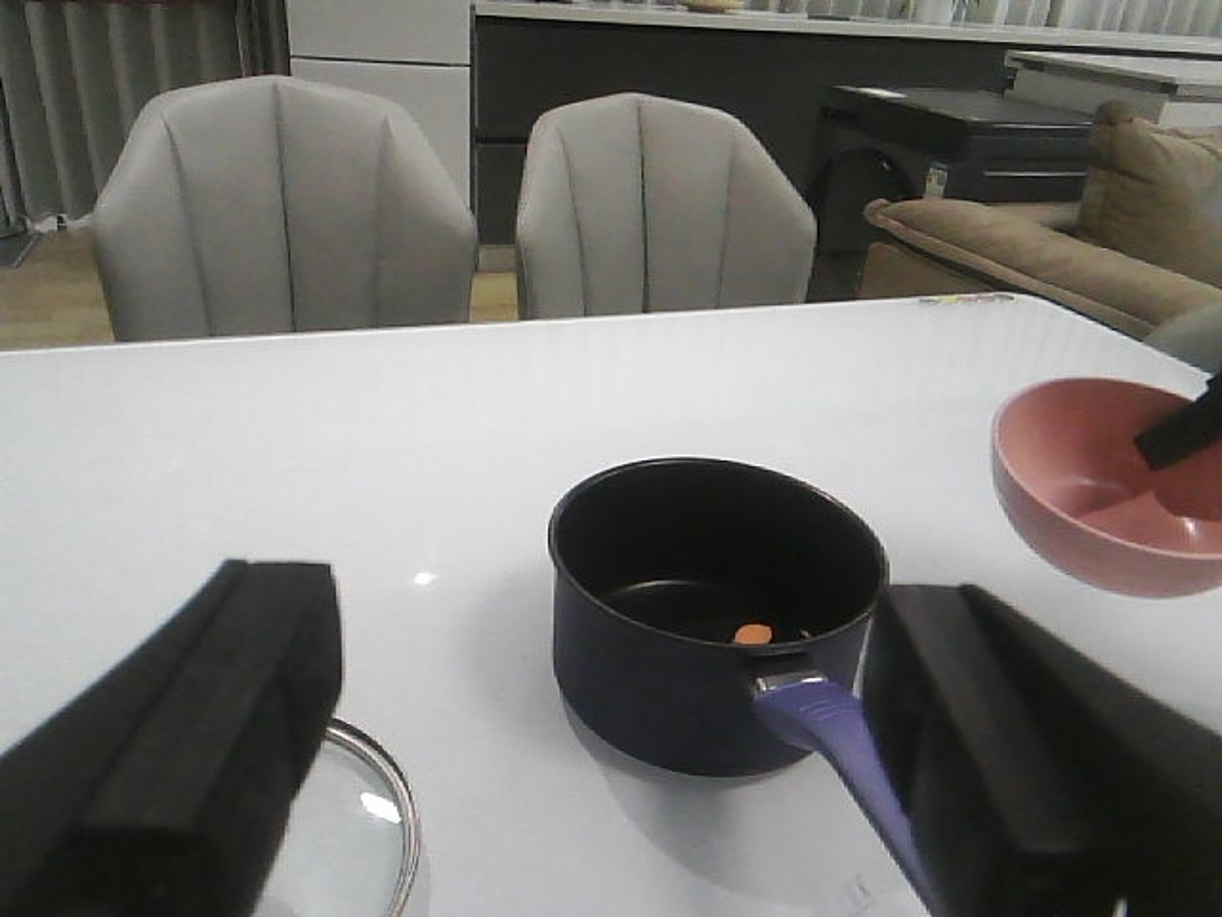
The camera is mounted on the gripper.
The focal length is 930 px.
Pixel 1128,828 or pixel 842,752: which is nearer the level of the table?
Pixel 842,752.
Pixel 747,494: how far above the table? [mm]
75 millimeters.
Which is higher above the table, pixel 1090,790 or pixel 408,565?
Pixel 1090,790.
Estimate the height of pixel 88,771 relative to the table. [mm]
288 millimeters.
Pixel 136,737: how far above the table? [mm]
287 millimeters.
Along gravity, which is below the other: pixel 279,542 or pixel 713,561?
Pixel 279,542.
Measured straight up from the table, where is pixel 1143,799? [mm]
294 millimeters.
